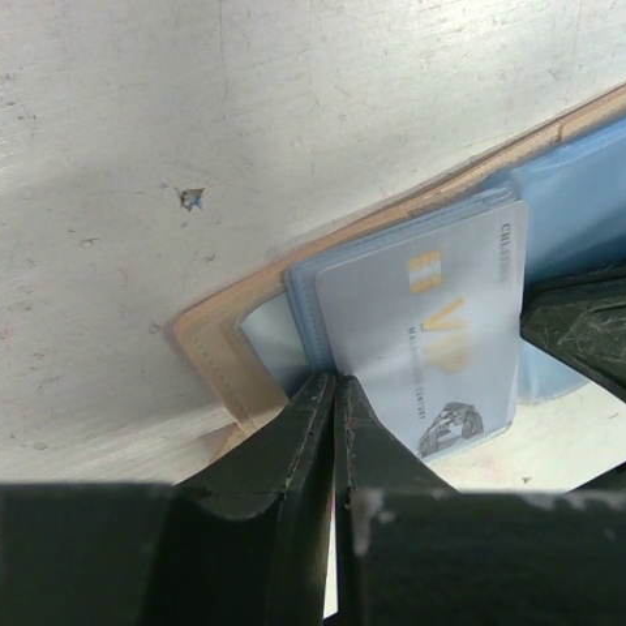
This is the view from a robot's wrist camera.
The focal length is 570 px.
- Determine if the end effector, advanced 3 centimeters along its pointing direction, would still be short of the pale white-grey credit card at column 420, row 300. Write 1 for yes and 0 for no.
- 0
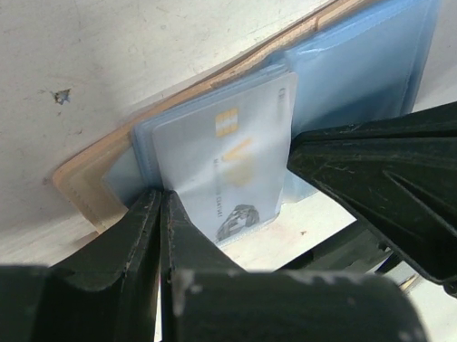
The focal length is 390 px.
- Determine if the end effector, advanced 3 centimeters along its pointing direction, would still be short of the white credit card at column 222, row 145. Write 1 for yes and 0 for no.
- 0
